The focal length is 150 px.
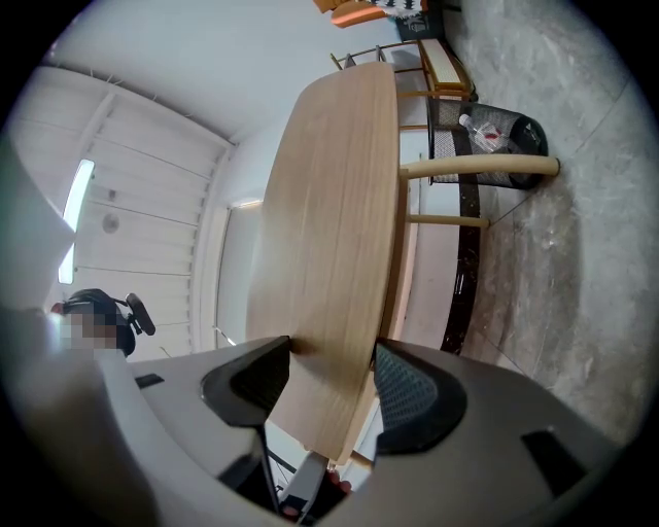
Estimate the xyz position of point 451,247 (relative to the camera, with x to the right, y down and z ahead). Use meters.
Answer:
(0.517, -0.062, 0.573)

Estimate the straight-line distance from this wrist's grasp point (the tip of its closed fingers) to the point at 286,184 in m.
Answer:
0.116

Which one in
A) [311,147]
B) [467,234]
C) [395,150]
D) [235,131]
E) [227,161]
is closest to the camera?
[395,150]

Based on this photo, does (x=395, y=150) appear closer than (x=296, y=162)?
Yes

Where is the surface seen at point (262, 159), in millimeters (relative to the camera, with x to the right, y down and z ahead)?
(-730, -1069, 1355)

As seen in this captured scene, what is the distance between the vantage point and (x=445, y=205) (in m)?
0.596

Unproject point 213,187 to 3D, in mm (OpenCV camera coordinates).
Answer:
(-1663, -1037, 1735)

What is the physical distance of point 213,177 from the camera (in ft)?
5.808

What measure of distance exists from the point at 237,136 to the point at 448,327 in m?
3.027

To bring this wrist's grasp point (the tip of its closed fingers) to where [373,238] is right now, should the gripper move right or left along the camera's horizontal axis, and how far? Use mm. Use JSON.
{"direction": "right", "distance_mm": 30}

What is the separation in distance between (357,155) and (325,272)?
0.081 m

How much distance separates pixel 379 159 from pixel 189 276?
269.8cm

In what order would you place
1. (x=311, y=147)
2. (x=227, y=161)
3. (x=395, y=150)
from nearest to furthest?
(x=395, y=150) → (x=311, y=147) → (x=227, y=161)

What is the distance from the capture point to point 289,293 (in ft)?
0.338

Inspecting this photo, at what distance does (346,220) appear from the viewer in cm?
9.2

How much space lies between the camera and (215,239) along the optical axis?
1811 millimetres

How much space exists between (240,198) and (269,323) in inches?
76.33

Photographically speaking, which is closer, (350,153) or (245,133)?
(350,153)

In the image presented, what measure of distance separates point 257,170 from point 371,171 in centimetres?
173.0

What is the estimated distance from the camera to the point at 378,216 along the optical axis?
8.5cm

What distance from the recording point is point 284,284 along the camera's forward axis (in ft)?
0.344

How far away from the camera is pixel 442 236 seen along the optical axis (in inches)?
23.49

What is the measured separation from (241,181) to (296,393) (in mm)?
1999

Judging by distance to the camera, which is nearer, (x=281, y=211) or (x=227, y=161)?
(x=281, y=211)

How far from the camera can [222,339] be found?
69.09 inches

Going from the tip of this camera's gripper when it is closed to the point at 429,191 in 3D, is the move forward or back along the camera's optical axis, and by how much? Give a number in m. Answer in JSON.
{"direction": "forward", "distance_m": 0.527}

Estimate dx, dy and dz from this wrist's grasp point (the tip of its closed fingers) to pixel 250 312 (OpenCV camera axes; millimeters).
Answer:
(-61, -11, 10)
